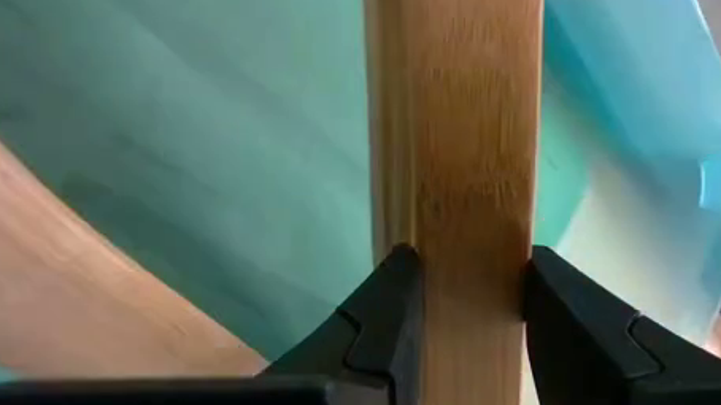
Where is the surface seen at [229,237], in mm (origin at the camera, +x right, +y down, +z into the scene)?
(-36, 10, 148)

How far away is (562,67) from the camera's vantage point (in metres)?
0.190

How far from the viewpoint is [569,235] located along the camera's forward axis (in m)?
0.214

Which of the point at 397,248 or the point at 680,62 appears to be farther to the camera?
the point at 680,62

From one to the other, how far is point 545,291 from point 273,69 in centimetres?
10.4

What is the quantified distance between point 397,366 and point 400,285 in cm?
2.0

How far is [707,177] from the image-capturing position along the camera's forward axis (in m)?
0.191

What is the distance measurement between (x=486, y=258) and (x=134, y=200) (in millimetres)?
92

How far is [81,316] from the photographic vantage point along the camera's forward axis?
0.372ft

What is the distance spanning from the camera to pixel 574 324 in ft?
0.219

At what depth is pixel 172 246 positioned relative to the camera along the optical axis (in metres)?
0.142

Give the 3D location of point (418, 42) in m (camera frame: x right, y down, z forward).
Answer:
(0.009, -0.026, 0.081)

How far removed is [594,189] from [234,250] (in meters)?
0.153

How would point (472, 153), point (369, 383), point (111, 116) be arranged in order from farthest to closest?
point (111, 116), point (472, 153), point (369, 383)

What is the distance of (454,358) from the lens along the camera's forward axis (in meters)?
0.096

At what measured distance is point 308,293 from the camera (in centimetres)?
16.1

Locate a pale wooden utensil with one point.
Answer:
(456, 80)

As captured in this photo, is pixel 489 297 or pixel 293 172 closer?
pixel 489 297
